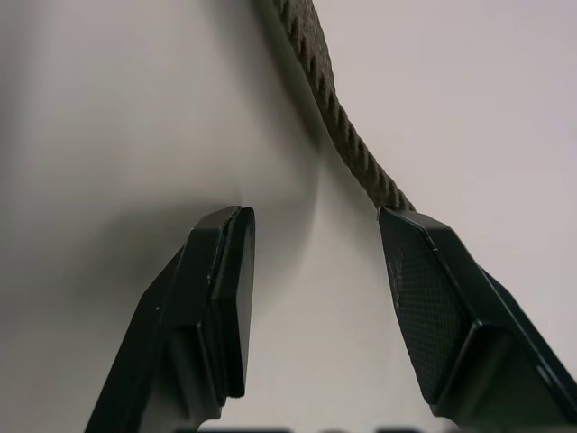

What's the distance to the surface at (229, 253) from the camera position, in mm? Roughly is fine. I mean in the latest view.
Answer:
68
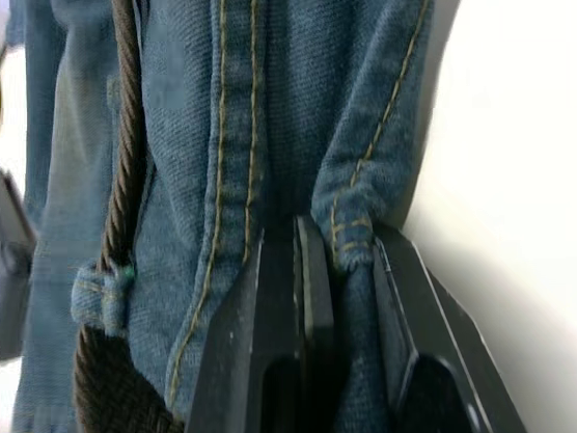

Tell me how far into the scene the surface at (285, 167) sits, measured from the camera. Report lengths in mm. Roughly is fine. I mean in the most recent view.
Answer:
95
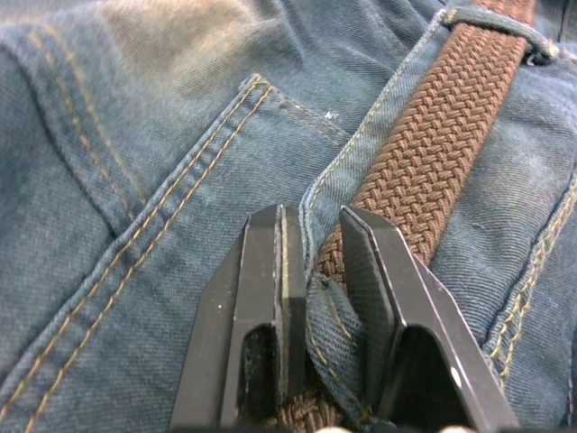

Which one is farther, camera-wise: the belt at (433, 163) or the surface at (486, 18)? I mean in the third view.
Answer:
surface at (486, 18)
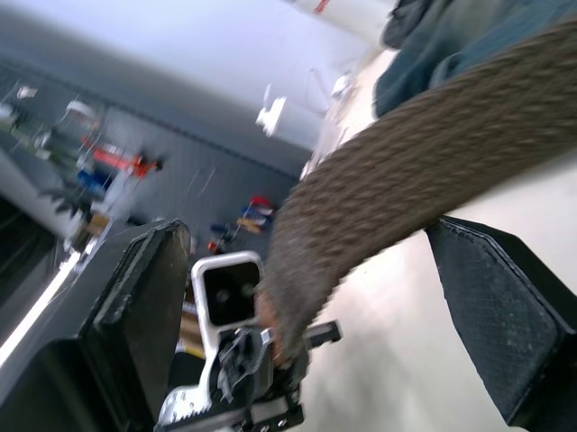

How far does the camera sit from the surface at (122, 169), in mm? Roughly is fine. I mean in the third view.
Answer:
93
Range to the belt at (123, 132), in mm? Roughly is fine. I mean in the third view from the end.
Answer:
125
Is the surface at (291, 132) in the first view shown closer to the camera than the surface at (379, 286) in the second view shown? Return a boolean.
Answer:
false
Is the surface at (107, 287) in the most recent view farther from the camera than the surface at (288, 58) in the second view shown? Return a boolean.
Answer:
false
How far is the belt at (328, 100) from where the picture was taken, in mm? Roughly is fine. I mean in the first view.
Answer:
87
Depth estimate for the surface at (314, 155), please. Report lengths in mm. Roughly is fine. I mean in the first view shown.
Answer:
112
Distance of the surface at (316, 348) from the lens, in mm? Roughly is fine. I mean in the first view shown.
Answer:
107
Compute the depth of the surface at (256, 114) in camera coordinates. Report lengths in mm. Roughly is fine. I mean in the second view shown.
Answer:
92
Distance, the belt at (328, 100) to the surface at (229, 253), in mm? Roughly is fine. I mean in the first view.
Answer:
46
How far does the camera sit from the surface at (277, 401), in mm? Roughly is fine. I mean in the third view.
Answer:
66
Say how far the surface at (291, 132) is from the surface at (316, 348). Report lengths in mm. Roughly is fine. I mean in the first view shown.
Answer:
66
